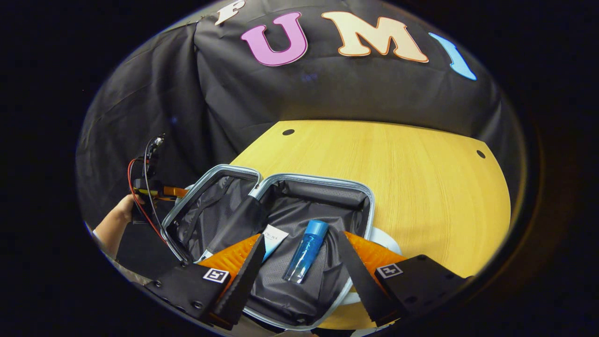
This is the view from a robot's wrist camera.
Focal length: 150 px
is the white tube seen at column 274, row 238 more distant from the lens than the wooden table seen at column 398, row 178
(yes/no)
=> No
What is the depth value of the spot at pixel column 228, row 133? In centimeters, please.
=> 81.2
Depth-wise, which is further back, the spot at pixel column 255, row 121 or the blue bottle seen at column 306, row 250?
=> spot at pixel column 255, row 121
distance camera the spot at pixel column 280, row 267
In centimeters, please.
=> 23.3
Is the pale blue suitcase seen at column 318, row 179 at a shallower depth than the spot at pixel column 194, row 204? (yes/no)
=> Yes
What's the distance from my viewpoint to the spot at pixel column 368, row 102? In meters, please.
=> 0.510
